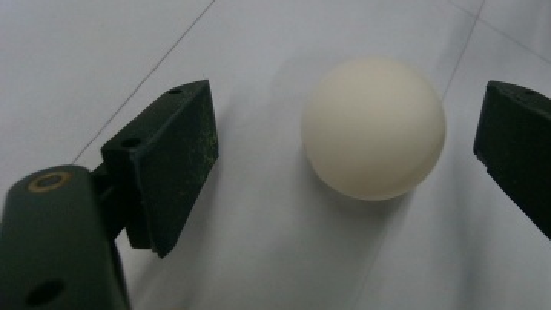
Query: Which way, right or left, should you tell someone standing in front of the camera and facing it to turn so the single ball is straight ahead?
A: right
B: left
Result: B
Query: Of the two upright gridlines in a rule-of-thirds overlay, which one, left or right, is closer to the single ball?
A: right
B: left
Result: A
